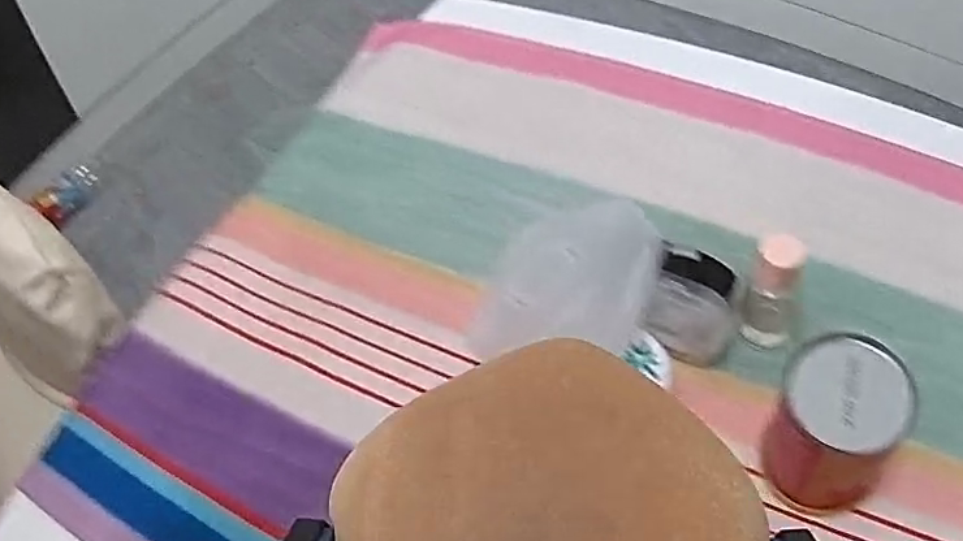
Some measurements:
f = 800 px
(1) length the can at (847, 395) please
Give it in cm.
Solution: 7.4 cm
